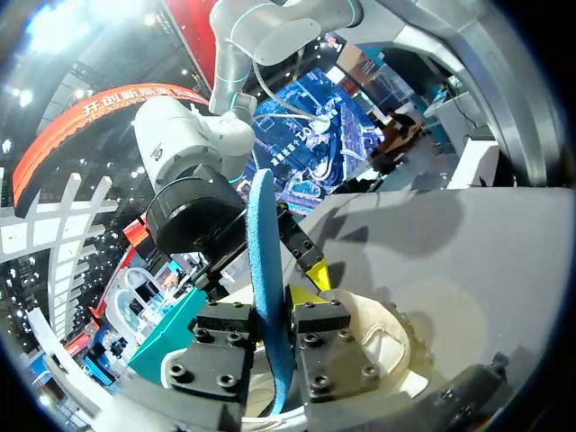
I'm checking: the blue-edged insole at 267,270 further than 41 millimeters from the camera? yes
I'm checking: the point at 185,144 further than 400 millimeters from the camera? no
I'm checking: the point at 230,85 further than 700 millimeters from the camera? no
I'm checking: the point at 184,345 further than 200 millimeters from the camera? yes
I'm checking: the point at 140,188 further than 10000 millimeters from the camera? no
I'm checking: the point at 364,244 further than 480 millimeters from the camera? no
